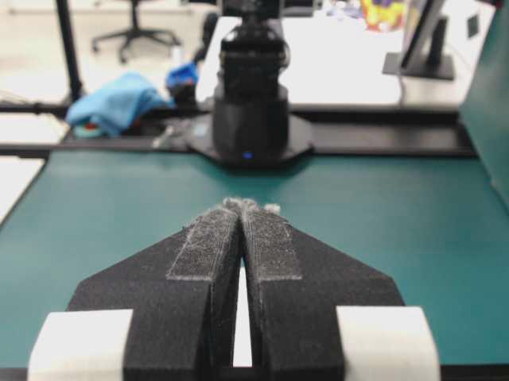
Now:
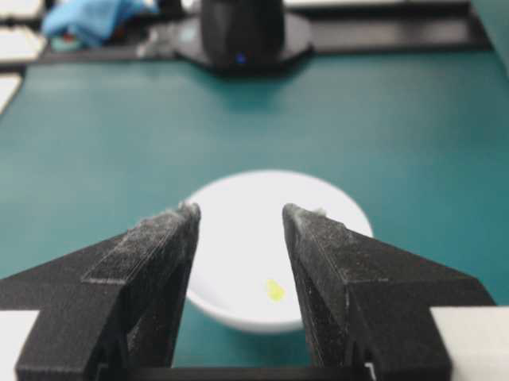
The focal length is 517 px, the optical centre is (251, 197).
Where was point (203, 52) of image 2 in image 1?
[214, 147]
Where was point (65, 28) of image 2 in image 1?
[88, 118]
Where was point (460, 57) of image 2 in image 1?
[447, 164]
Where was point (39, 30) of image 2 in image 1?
[63, 118]
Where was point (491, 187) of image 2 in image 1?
[473, 290]
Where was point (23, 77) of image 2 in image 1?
[46, 161]
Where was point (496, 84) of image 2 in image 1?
[480, 192]
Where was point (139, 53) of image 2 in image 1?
[155, 144]
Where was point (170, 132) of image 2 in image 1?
[179, 220]
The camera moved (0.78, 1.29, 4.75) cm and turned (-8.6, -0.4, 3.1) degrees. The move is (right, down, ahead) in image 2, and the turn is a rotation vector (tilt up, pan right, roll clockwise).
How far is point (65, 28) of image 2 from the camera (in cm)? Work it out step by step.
In image 1: (88, 118)
Lens distortion: small
Without the rotation = (88, 118) rotated by (8.6, 0.4, -3.1) degrees = (80, 46)
Shift in y = 46 − 28 = 18 px
Pixels from centre = 46 − 197 = -151 px
Depth = (focal length × move down − pixels from centre × move ahead) ÷ shift = (517 × 1.29 − (-151) × 4.75) ÷ 18 = (666.93 − (-717.25)) ÷ 18 = 1384.18 ÷ 18 = 76.9 cm
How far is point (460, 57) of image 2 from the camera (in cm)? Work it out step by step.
In image 1: (447, 164)
Lens distortion: small
Without the rotation = (447, 164) rotated by (8.6, 0.4, -3.1) degrees = (451, 74)
Shift in y = 74 − 57 = 17 px
Pixels from centre = 74 − 197 = -123 px
Depth = (focal length × move down − pixels from centre × move ahead) ÷ shift = (517 × 1.29 − (-123) × 4.75) ÷ 17 = (666.93 − (-584.25)) ÷ 17 = 1251.18 ÷ 17 = 73.6 cm
